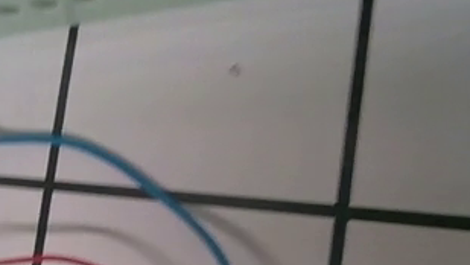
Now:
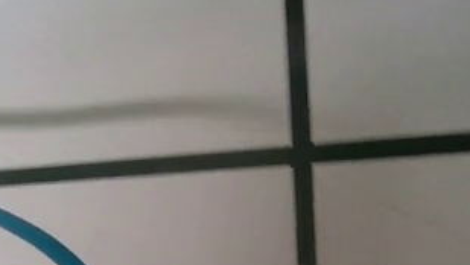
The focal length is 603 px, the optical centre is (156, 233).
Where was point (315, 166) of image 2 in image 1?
[350, 222]
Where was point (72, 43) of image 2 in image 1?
[201, 113]
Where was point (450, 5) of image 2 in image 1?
[456, 132]
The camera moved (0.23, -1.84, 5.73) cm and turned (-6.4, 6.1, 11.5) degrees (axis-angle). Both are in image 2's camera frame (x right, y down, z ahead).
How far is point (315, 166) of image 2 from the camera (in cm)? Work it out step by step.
Match in image 1: (350, 222)
Lens distortion: small
Corrected for the turn = (350, 222) rotated by (6.4, -6.1, -11.5) degrees = (271, 124)
Parallax in x = 271 - 315 = -44 px
Pixels from centre = 271 - 156 = 115 px
Depth = (focal length * move right - pixels from centre * move ahead) / parallax = (603 * 0.23 - 115 * 5.73) / (-44) = (138.69 - 658.95) / (-44) = -520.26 / (-44) = 11.8 cm
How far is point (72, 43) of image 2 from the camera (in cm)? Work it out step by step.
Match in image 1: (201, 113)
Lens distortion: small
Corrected for the turn = (201, 113) rotated by (6.4, -6.1, -11.5) degrees = (105, 41)
Parallax in x = 105 - 72 = 33 px
Pixels from centre = 105 - 156 = -51 px
Depth = (focal length * move right - pixels from centre * move ahead) / parallax = (603 * 0.23 - (-51) * 5.73) / 33 = (138.69 - (-292.23)) / 33 = 430.92 / 33 = 13.1 cm
